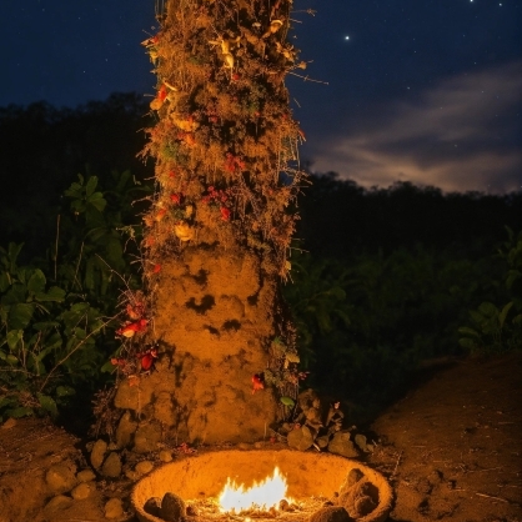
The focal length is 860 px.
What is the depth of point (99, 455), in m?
4.63
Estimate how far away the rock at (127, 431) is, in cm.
480.1
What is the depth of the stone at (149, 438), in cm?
471.9
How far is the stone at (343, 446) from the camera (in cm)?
480.9
